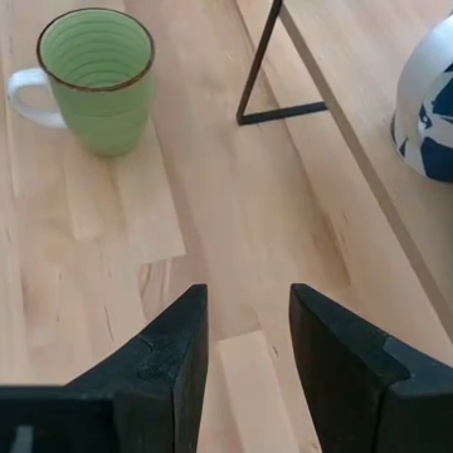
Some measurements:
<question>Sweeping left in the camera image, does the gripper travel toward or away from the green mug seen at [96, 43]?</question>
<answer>Toward.</answer>
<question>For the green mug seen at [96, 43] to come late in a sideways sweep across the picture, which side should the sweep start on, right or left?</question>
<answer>Right.</answer>
